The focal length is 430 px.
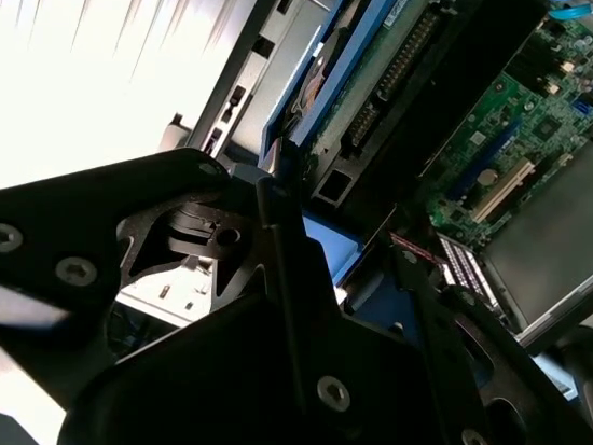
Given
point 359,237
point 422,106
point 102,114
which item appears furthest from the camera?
point 102,114

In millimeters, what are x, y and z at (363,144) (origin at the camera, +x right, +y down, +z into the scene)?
(20, -23, 124)

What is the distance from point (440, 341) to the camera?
93 mm

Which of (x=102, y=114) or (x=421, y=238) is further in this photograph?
(x=102, y=114)

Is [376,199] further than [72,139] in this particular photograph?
No

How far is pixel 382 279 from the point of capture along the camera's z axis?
0.417 feet

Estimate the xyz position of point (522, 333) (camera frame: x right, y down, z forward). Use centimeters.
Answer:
(20.3, 10.0, 38.4)

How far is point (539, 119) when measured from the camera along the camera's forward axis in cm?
43.2

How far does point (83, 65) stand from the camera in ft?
1.42

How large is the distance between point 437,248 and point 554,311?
0.11 meters

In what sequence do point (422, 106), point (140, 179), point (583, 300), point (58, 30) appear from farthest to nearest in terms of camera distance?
1. point (58, 30)
2. point (583, 300)
3. point (422, 106)
4. point (140, 179)

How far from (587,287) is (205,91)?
398 millimetres

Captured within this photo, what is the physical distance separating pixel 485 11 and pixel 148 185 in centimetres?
9.1

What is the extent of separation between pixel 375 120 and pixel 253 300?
65mm

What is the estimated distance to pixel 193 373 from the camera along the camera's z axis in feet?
0.21

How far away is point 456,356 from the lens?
0.298 feet

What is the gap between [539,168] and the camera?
1.506ft

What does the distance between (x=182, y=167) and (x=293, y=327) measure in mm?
50

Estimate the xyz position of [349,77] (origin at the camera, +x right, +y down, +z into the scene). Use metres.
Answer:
(0.017, -0.046, 0.135)

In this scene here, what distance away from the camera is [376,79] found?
0.12 m

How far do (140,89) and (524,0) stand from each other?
41.6 cm

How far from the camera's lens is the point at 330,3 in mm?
256

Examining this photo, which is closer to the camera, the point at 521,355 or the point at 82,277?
the point at 82,277
